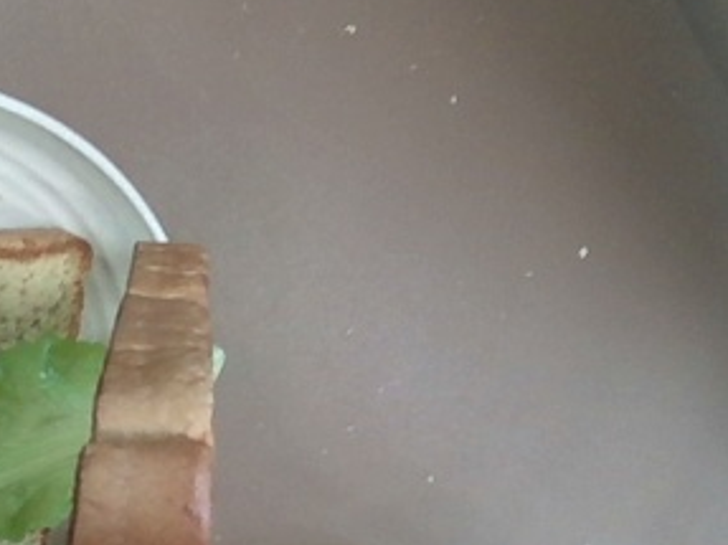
**How far off is the surface at (x=117, y=239) from whoever took this picture, in cm?**
Approx. 28.4 cm.

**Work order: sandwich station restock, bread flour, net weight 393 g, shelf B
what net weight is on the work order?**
393 g

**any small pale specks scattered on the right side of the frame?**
Yes, there are a few small pale specks there.

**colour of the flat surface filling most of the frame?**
It's a greyish brown.

**Give the depth of the held slice seen at (x=138, y=472) relative to the camera. (Unit: cm)**
Approx. 13.3 cm.

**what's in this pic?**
Slices of bread and a green lettuce leaf at the lower left, with part of a pale plate behind them on a plain surface.

**Of the surface at (x=117, y=13) and the surface at (x=665, y=267), which one is farther from the camera?**
The surface at (x=665, y=267).

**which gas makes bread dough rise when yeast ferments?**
Carbon dioxide makes the dough rise.

